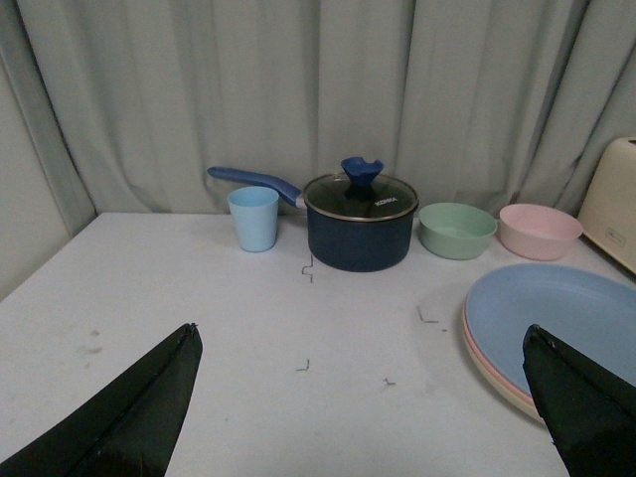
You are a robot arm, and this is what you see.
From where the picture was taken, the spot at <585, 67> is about 542 mm away.
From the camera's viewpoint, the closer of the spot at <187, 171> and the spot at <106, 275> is the spot at <106, 275>.
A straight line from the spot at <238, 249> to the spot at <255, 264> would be 52 mm long.
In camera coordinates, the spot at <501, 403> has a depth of 382 mm.
